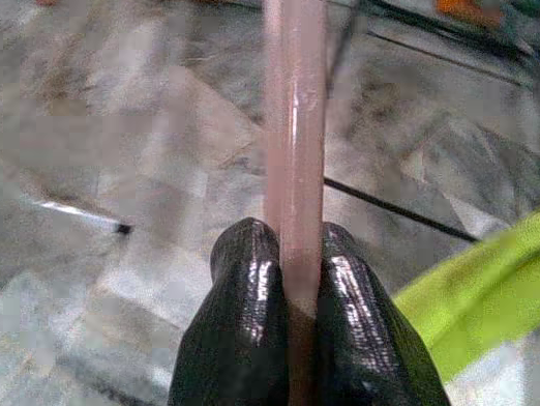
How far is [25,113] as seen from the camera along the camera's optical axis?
38.35 inches

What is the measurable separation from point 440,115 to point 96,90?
0.92 meters

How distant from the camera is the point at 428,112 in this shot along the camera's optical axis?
1182 mm

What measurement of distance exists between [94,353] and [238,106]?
0.67 metres

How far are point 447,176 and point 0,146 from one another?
1.06 m

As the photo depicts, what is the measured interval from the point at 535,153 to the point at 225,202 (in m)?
0.85

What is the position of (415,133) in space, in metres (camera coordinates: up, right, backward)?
(0.185, 0.386, -1.133)

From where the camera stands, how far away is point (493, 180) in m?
1.08

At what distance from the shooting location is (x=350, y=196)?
0.98 m

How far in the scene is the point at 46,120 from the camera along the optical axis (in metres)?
0.97

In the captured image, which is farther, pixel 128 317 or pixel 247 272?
pixel 128 317

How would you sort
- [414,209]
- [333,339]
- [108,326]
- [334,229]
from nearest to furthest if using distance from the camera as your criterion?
[333,339] → [334,229] → [108,326] → [414,209]

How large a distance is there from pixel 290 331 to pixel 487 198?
3.654ft

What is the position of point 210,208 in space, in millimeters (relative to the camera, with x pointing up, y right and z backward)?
(-13, -130, -915)

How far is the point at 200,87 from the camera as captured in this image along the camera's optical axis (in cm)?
110.4

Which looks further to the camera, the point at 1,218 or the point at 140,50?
the point at 140,50

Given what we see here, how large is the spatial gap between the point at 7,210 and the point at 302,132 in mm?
946

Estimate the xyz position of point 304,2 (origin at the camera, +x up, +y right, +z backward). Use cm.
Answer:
(3.6, 0.6, -7.6)

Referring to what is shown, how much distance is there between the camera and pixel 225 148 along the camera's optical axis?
3.304 feet

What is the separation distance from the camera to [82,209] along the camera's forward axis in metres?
0.87

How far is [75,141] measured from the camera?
95.3 centimetres

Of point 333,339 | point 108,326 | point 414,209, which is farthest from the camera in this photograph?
point 414,209
